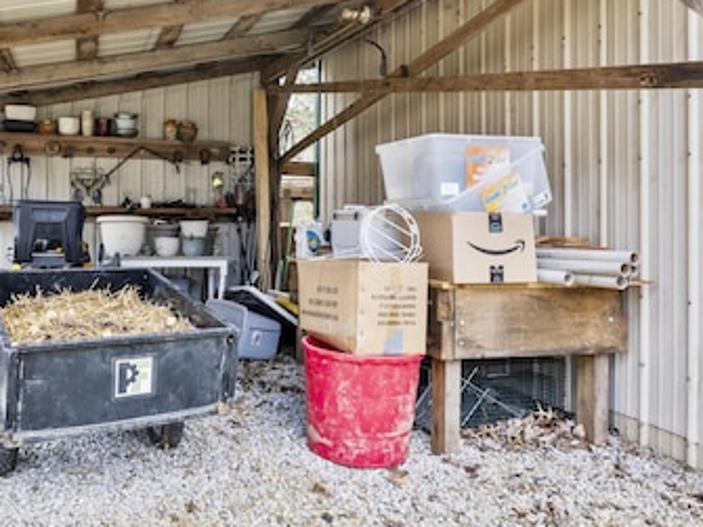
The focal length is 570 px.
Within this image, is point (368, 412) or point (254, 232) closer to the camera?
point (368, 412)

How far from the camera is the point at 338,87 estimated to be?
4.04 metres

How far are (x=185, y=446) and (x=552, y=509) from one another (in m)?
1.60

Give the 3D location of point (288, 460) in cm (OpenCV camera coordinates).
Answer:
(-32, 91, 276)

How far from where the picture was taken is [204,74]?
6192 millimetres

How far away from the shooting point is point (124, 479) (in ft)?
7.95

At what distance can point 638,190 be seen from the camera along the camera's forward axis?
10.2 ft

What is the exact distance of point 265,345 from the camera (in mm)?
4484

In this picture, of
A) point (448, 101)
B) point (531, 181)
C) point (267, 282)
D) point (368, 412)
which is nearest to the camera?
point (368, 412)

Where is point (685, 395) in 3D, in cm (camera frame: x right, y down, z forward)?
(144, 57, 301)

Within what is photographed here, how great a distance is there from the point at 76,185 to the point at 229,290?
237cm

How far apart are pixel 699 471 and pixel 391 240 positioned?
164 cm

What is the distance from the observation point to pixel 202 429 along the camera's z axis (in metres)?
3.05

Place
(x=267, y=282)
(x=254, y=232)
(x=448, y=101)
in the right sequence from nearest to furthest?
(x=448, y=101), (x=267, y=282), (x=254, y=232)

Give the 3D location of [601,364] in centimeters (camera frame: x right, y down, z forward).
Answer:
(119, 47, 322)

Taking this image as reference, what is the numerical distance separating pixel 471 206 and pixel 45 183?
475 cm

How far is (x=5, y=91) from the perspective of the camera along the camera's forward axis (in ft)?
15.9

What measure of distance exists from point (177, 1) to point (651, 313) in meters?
3.29

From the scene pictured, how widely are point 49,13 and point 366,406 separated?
9.96ft

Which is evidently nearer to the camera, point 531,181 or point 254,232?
point 531,181

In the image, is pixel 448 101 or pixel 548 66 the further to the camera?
pixel 448 101

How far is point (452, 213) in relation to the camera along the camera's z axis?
9.48ft

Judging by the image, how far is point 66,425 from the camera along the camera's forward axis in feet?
6.30
